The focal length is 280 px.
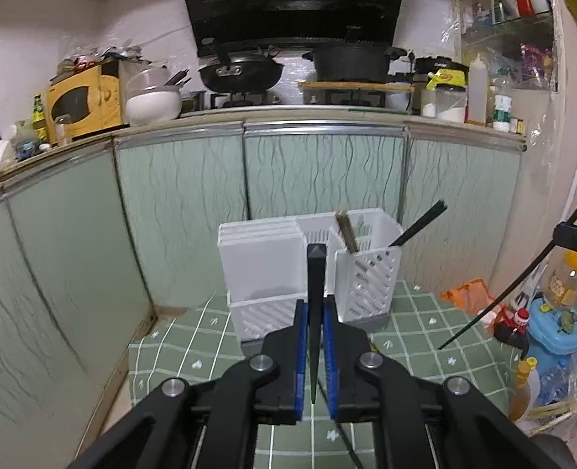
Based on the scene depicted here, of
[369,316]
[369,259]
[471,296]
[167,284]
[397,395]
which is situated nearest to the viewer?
[397,395]

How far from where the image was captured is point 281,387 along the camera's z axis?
0.226 ft

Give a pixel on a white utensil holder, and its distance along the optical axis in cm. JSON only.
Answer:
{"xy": [369, 283], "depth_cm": 37.4}

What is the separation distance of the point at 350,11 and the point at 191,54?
2.533 ft

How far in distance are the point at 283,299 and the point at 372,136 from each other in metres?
0.550

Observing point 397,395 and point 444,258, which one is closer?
point 397,395

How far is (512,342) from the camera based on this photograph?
0.555 meters

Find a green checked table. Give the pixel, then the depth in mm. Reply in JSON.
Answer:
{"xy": [422, 334], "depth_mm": 412}

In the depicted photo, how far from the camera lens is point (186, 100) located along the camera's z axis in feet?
3.007

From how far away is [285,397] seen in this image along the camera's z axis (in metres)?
0.065

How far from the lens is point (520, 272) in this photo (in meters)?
0.701

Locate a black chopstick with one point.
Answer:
(315, 302)

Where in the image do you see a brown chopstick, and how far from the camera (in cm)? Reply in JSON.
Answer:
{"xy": [347, 234], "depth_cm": 31.0}

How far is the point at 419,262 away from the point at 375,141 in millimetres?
420

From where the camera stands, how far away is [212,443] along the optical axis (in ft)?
0.147

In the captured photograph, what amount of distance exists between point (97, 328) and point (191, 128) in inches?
26.24

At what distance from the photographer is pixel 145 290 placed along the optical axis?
1003mm

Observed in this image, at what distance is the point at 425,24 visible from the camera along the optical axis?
37.61 inches

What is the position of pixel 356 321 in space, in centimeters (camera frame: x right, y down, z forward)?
(10.1, 13.2, 40.3)

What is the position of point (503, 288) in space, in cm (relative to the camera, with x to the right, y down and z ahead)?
(78.1, 19.6, 79.1)

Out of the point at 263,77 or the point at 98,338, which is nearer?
the point at 98,338
